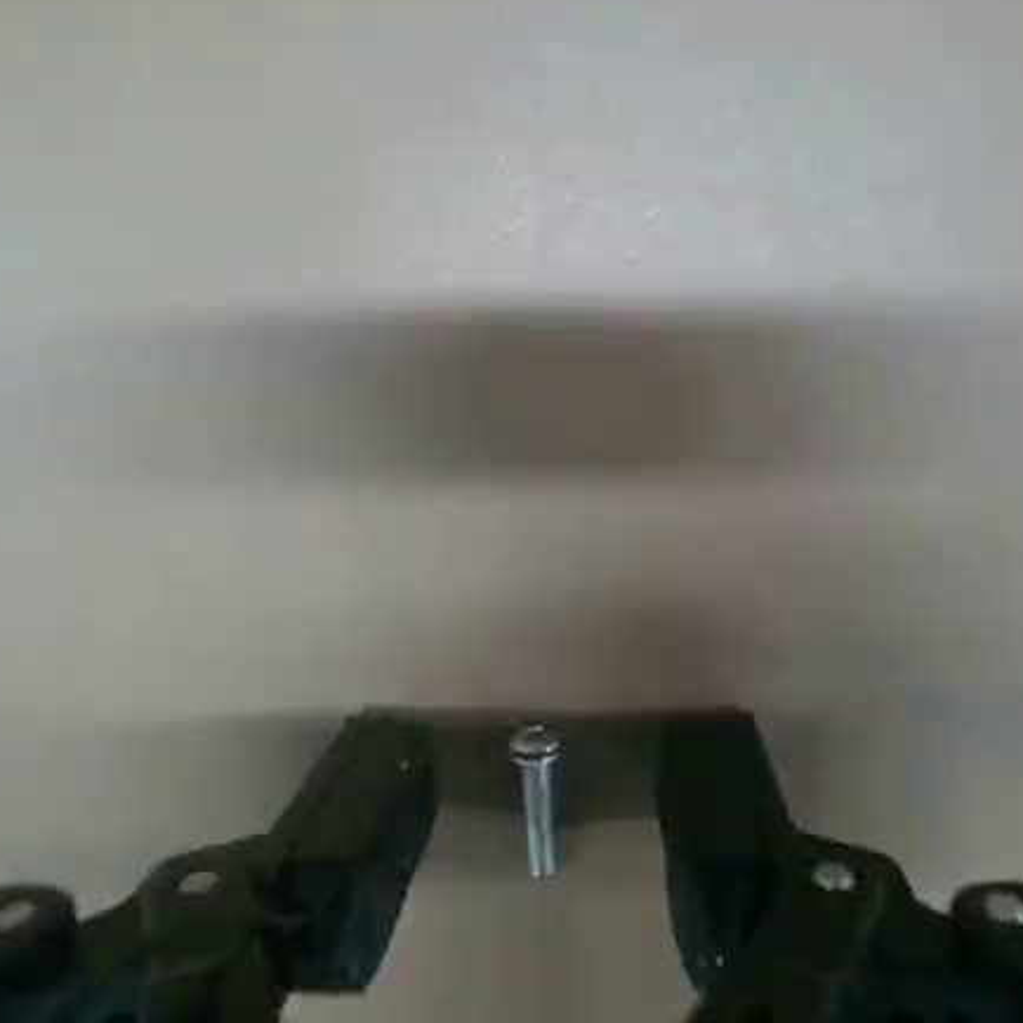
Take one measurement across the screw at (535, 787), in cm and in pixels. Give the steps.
Actual span ~ 2.9 cm
Opposite edges: (535, 722), (535, 878)
Span in the image = 878 - 722 = 156 px
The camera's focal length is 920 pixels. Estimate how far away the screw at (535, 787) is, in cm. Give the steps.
Depth = focal length * actual span / span in the image = 920 * 2.9 / 156 = 17.1 cm
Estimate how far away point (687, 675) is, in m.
0.16
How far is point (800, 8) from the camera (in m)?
0.14
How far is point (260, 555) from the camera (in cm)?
15.8
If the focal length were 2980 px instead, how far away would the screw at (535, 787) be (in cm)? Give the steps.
Depth = focal length * actual span / span in the image = 2980 * 2.9 / 156 = 55.4 cm
